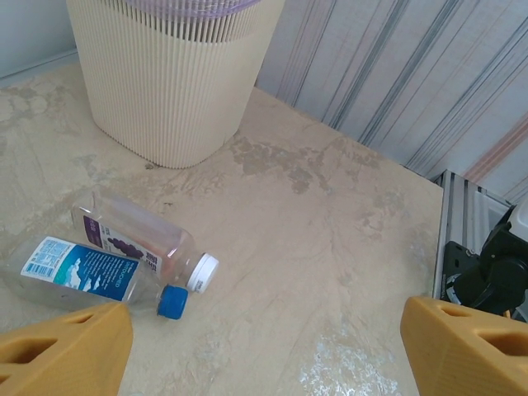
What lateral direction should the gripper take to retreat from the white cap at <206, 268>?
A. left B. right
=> B.
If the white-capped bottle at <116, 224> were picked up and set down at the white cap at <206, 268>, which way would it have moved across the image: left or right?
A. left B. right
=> B.
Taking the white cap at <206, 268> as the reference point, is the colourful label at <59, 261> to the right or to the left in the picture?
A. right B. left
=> B.
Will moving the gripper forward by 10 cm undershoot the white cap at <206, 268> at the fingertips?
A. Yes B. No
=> A.
